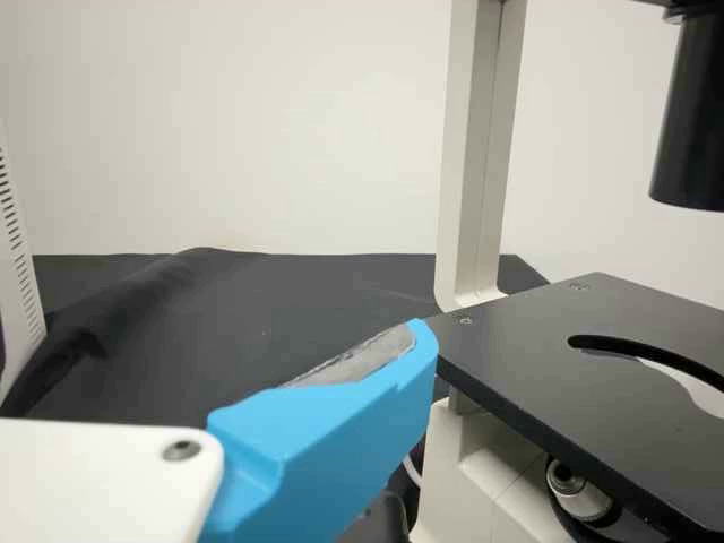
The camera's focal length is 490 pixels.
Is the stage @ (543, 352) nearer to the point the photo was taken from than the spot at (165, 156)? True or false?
true
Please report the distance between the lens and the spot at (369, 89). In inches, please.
The spot at (369, 89) sits about 32.3 inches away.
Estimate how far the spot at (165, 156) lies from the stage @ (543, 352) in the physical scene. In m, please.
0.820 meters or so.
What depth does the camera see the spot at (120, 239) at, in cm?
About 94.9 centimeters.
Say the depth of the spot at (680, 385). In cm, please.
It's 21.7 centimeters away.
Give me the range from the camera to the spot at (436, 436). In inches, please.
12.3 inches from the camera.
